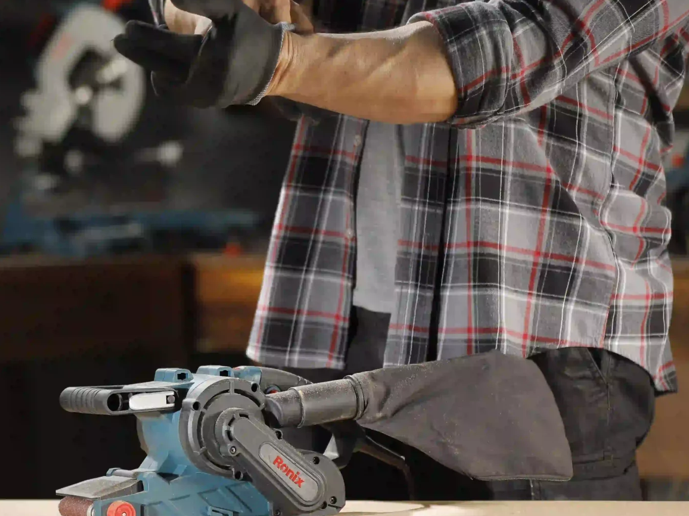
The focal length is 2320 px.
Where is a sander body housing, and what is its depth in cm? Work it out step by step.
Position in the image: (204, 455)
Edges: (63, 488), (335, 462)
Size in the image = sqrt((335 - 63)^2 + (488 - 462)^2) = 273 px
Real size ≈ 28.1 cm
Distance = focal length * real size / size in the image = 2320 * 28.1 / 273 = 238.8 cm
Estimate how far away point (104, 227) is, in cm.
446.5
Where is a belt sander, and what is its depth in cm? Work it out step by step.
Position in the image: (277, 439)
Edges: (62, 490), (556, 408)
Size in the image = sqrt((556 - 62)^2 + (490 - 408)^2) = 501 px
Real size ≈ 52.0 cm
Distance = focal length * real size / size in the image = 2320 * 52.0 / 501 = 240.8 cm
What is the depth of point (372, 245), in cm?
270.4
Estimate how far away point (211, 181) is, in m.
4.76
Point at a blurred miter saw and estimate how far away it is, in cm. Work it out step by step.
Position in the image: (98, 149)
Edges: (67, 14), (124, 251)
Size in the image = sqrt((124 - 67)^2 + (251 - 14)^2) = 244 px
Real size ≈ 47.9 cm
Distance = focal length * real size / size in the image = 2320 * 47.9 / 244 = 455.4 cm
